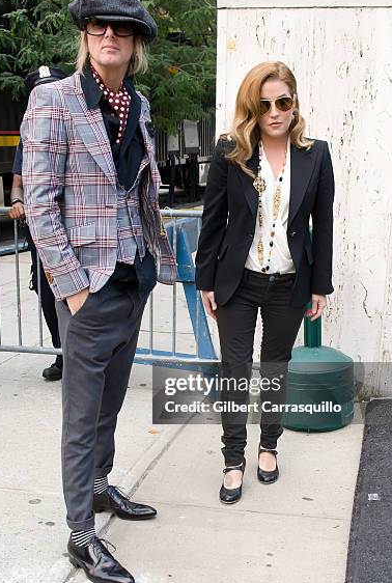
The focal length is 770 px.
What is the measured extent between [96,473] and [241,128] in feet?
5.46

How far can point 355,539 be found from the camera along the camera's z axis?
130 inches

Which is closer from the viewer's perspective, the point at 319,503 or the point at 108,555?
the point at 108,555

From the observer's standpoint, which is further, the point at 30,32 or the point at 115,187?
the point at 30,32

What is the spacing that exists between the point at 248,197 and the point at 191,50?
8.42 meters

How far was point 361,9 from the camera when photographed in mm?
4483

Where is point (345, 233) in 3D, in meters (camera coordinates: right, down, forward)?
(0.93, -0.36, 4.76)

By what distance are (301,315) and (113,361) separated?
98 centimetres

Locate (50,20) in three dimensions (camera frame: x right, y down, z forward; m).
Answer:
(-1.95, -3.63, 10.27)

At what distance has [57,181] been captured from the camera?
2.79 m

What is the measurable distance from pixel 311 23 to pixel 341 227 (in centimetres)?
124

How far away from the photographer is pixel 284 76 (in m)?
3.34

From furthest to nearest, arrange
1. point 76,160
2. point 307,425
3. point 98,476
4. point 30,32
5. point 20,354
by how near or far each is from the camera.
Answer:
1. point 30,32
2. point 20,354
3. point 307,425
4. point 98,476
5. point 76,160

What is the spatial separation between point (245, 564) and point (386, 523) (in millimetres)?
729

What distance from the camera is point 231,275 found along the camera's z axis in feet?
11.6

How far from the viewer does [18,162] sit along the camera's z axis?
486 cm

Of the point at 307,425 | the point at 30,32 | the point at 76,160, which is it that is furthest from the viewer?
the point at 30,32

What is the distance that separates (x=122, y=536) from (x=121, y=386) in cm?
65

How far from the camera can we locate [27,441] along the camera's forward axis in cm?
431

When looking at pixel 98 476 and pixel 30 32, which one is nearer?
pixel 98 476

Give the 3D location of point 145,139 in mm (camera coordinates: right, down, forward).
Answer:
(-199, -601, 3039)

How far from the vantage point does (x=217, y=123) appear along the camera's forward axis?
478 centimetres

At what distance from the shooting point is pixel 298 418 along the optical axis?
4.43 meters
